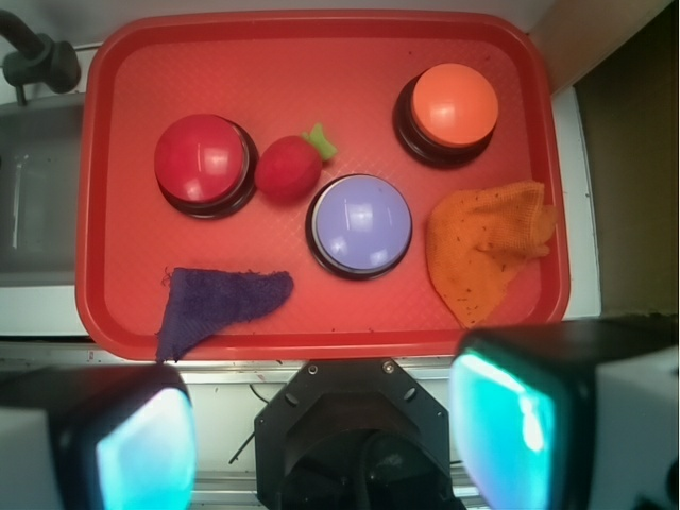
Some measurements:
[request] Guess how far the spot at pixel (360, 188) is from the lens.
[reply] That's 10.6 in.
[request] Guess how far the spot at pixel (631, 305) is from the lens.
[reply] That's 11.4 in.
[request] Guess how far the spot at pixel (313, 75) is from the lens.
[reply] That's 12.3 in.
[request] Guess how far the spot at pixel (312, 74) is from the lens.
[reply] That's 12.4 in.
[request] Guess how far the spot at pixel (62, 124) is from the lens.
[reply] That's 12.2 in.
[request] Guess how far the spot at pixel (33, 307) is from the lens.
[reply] That's 11.8 in.
